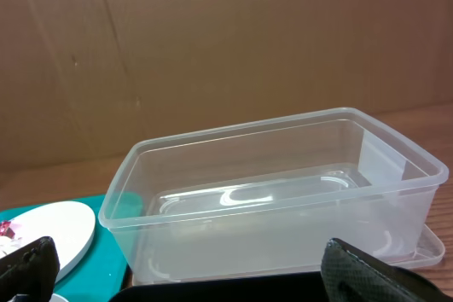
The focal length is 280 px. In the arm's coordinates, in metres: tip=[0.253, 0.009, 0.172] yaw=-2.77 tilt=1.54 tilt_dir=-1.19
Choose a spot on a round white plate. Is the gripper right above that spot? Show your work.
Round white plate: pixel (63, 220)
Where the gripper would land: below the image
Gap right in the image ≈ -0.241 m
Gap up in the image ≈ 0.272 m
Image right, in the arm's axes = (cos(yaw), sin(yaw)) = (cos(-2.77), sin(-2.77)) = (-0.932, -0.363)
Image up, in the arm's axes = (-sin(yaw), cos(yaw)) = (0.363, -0.932)
Move = gap right × image right + gap up × image up = -0.241 × (-0.932, -0.363) + 0.272 × (0.363, -0.932) = (0.323, -0.166) m
Target = tip + move = (0.253, 0.009) + (0.323, -0.166) = (0.576, -0.157) m
Length of the move = √(0.323² + (-0.166)²) = 0.363 m
Lined up (within 0.02 m)? 0.363 ≥ 0.02, so no
